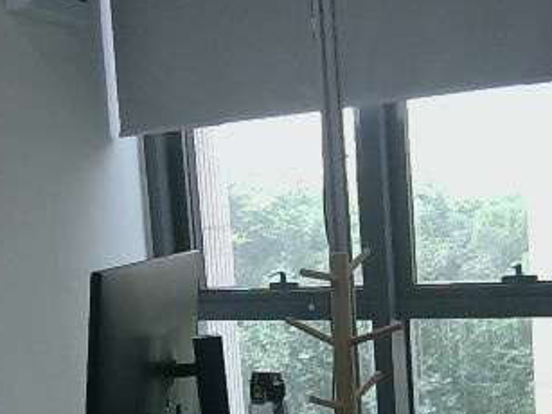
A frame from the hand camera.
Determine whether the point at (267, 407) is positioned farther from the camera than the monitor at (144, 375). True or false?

true

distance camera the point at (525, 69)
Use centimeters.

249.3 cm

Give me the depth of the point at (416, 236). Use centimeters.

287.7 cm

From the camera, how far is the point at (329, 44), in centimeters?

140.5 cm

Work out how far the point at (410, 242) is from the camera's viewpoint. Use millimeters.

2879 mm

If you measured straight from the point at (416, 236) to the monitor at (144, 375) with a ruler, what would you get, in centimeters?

192.5 cm

